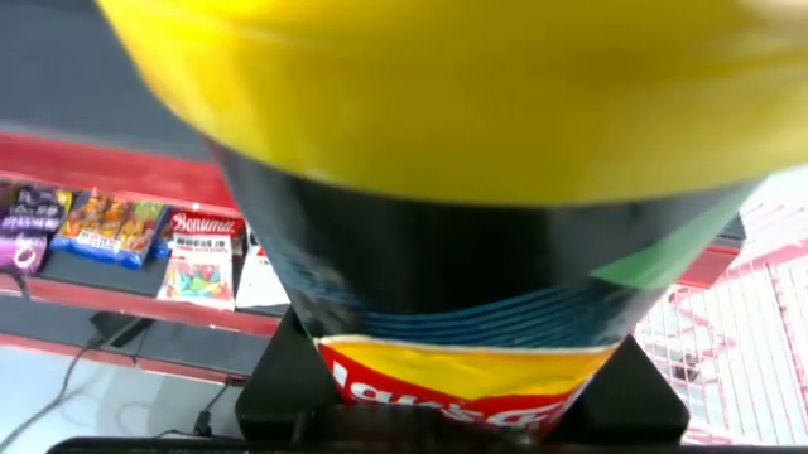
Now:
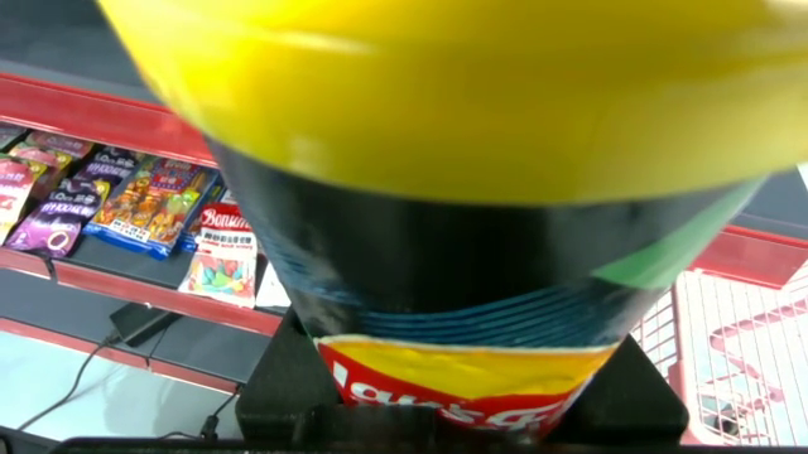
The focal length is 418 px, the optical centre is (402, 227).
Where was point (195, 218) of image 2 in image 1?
[164, 225]
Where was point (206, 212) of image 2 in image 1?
[176, 217]
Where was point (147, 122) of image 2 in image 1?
[100, 167]
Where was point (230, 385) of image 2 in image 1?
[221, 376]
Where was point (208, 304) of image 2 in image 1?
[188, 309]
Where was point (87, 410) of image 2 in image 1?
[80, 411]
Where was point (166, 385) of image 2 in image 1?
[155, 381]
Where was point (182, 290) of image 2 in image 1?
[160, 297]
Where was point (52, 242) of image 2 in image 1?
[19, 259]
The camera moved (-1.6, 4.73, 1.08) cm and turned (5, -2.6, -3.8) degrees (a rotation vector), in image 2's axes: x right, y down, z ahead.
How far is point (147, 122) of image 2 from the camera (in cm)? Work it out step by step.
In image 1: (100, 167)
Lens distortion: small
With the camera's turn undone = (100, 167) rotated by (-5, 2.6, 3.8) degrees = (134, 187)
Shift in y = 187 − 122 = 65 px
Pixels from centre = 187 − 227 = -40 px
Depth = (focal length × move down − pixels from centre × move ahead) ÷ shift = (418 × 4.73 − (-40) × 1.08) ÷ 65 = (1977.14 − (-43.2)) ÷ 65 = 2020.34 ÷ 65 = 31.1 cm
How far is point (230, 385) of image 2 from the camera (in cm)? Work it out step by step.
In image 1: (221, 376)
Lens distortion: small
With the camera's turn undone = (221, 376) rotated by (-5, 2.6, 3.8) degrees = (227, 403)
Shift in y = 403 − 385 = 18 px
Pixels from centre = 403 − 227 = 176 px
Depth = (focal length × move down − pixels from centre × move ahead) ÷ shift = (418 × 4.73 − 176 × 1.08) ÷ 18 = (1977.14 − 190.08) ÷ 18 = 1787.06 ÷ 18 = 99.3 cm
